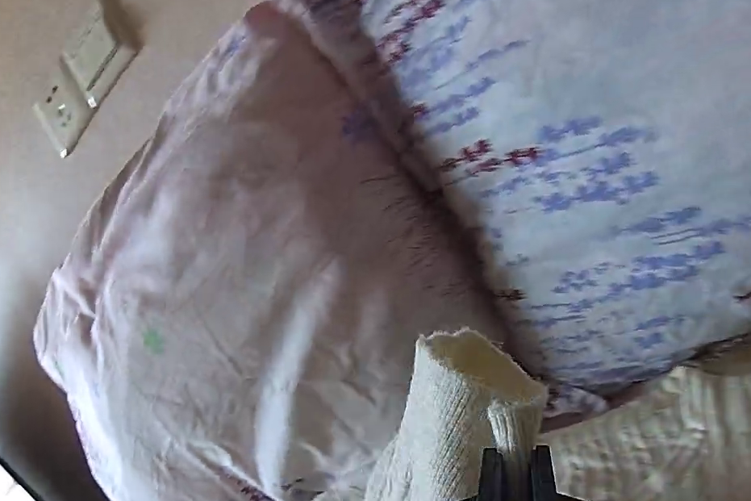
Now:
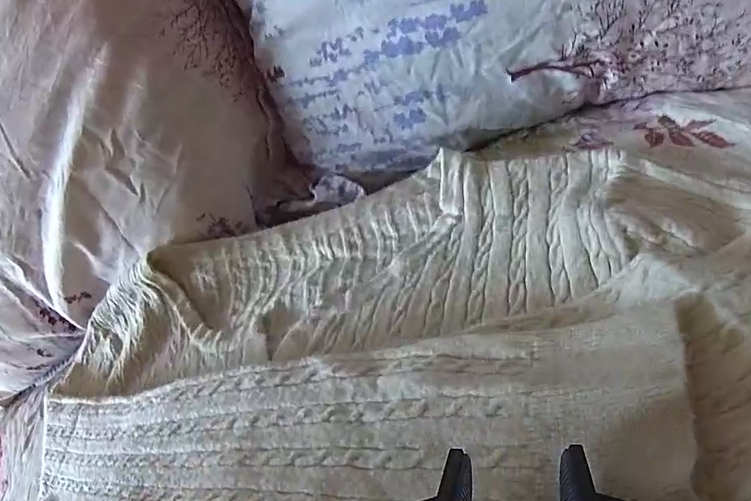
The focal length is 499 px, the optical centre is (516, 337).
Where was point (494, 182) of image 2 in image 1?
[733, 398]
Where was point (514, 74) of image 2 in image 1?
[740, 298]
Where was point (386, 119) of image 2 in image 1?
[628, 342]
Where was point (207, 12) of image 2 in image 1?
[430, 227]
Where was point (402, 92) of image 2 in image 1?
[643, 319]
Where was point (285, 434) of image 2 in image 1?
out of view
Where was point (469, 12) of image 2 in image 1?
[708, 252]
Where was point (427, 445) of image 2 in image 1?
out of view
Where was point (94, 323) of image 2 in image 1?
out of view
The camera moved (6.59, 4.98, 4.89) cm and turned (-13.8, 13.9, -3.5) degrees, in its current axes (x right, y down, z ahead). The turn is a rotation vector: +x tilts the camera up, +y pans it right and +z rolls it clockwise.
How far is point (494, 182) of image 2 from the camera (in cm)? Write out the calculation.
In image 1: (733, 398)
Lens distortion: too large to triangulate
Depth ≈ 23.5 cm
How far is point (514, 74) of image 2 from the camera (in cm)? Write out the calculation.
In image 1: (740, 298)
Lens distortion: too large to triangulate
Depth ≈ 22.4 cm
